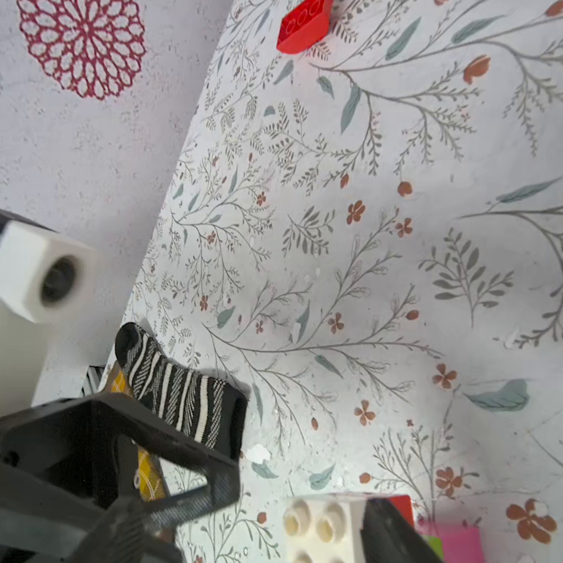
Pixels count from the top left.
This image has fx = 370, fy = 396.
### how far do I still have to push forward to be even with the striped sock at x=183, y=395
roughly 0.263 m

